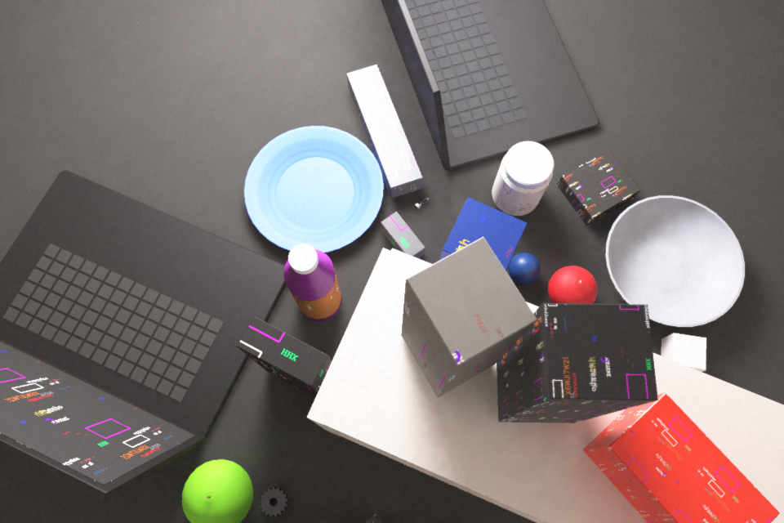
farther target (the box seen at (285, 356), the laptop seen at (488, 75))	the laptop
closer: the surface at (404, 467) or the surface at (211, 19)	the surface at (404, 467)
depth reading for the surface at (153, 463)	67.4 cm
